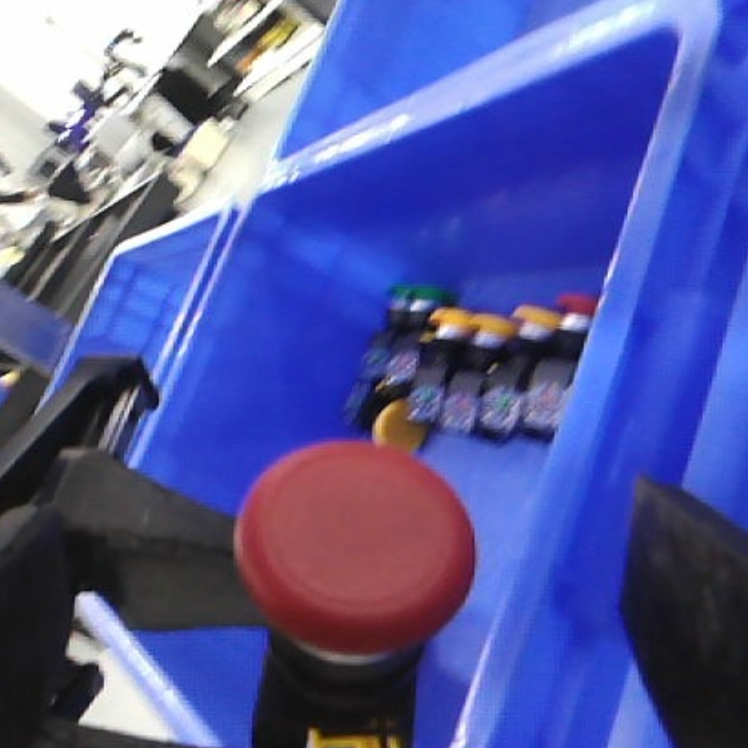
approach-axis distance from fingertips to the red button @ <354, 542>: 1.7 centimeters
